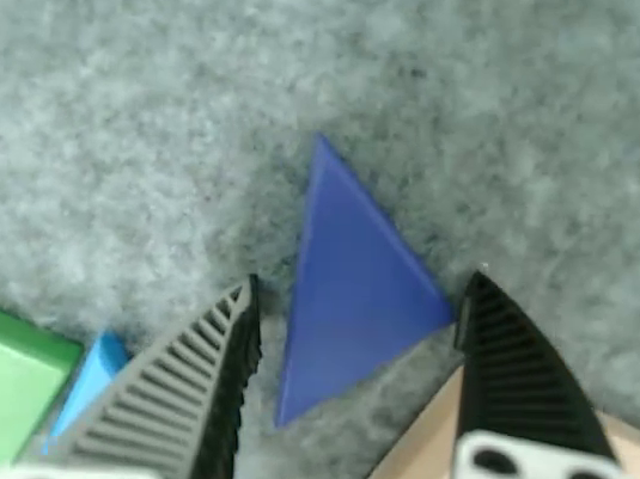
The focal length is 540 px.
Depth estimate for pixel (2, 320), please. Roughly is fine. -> Depth: 11 cm.
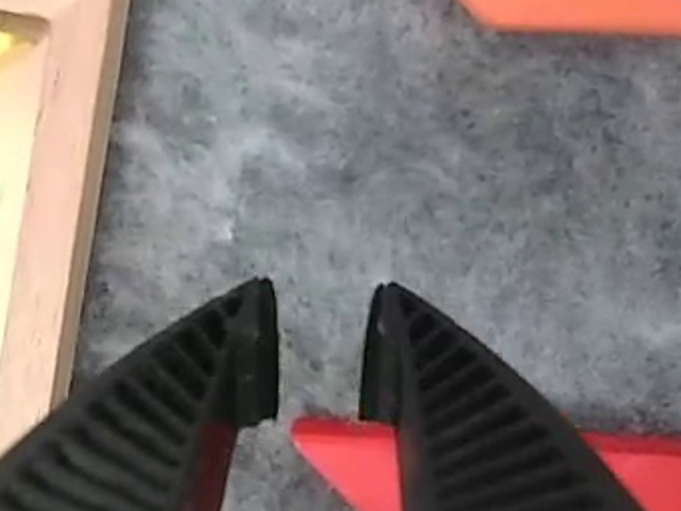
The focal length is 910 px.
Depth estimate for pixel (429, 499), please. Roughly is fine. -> Depth: 9 cm.
